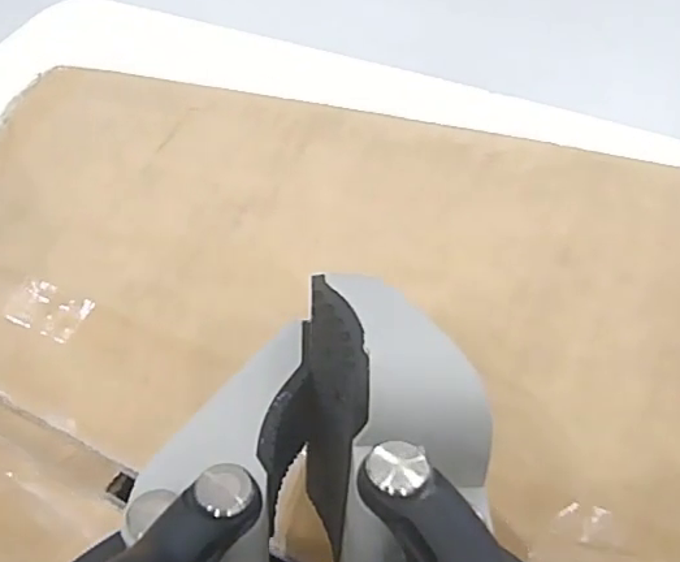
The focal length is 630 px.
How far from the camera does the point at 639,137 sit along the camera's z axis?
0.371 meters

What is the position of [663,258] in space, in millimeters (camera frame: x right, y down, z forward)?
(69, -5, 135)

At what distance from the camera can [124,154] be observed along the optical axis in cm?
19.3

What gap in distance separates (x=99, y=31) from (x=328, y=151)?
0.496m

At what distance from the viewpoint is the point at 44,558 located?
0.420 ft

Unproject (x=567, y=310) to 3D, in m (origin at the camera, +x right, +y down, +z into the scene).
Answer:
(0.048, 0.007, 0.134)

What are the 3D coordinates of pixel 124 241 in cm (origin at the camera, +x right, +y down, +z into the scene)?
(-6.1, -1.1, 17.2)

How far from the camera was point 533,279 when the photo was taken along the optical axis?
0.139 metres

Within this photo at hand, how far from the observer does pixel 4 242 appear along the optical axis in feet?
0.599

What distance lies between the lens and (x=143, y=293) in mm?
161

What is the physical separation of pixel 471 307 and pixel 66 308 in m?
0.105

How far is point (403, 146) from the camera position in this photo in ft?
0.552

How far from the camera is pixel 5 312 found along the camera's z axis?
16.7cm

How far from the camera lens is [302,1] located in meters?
1.690
